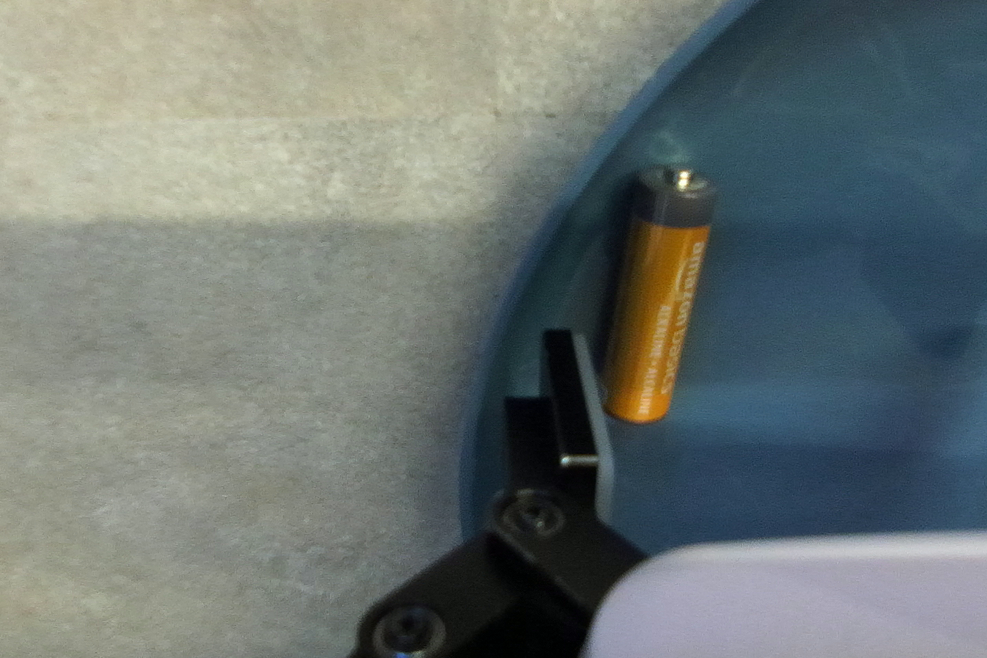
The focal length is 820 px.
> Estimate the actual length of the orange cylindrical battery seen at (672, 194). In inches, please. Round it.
Estimated 2 in.
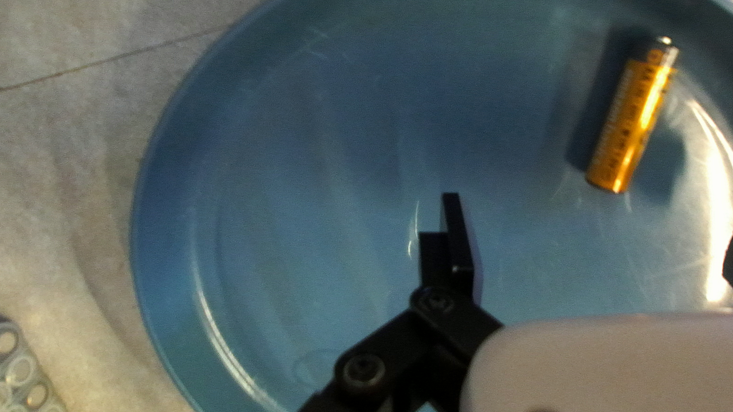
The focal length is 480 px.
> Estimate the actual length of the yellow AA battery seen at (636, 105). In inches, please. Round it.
Estimated 2 in.
